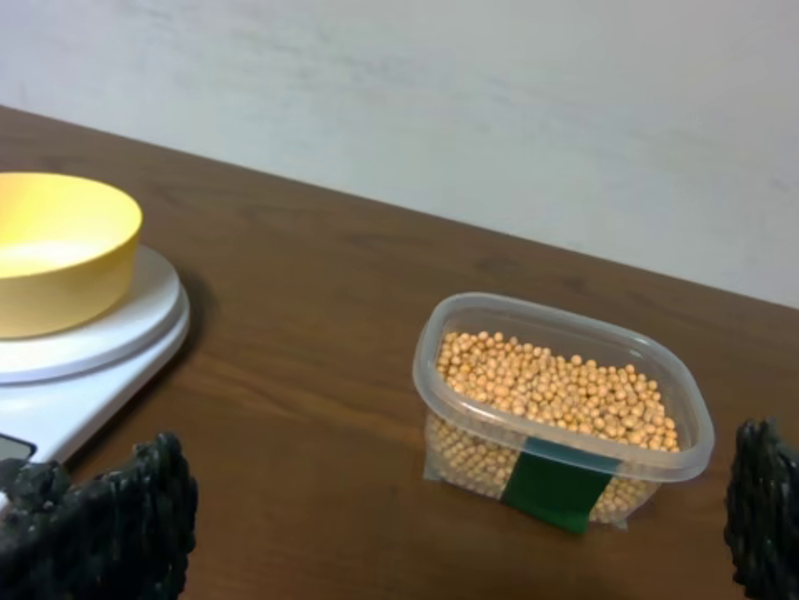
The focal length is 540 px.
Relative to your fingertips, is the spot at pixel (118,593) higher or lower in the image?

lower

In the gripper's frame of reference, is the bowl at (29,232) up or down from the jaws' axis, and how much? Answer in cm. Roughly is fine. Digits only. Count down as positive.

3

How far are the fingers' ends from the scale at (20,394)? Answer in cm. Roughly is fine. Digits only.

28

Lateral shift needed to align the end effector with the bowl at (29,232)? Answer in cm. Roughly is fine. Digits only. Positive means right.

-26

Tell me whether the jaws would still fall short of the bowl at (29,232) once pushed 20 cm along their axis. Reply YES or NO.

YES

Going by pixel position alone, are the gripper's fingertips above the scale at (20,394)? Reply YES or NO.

NO

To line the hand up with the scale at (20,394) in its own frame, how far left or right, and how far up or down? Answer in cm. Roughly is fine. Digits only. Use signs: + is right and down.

-22, 9

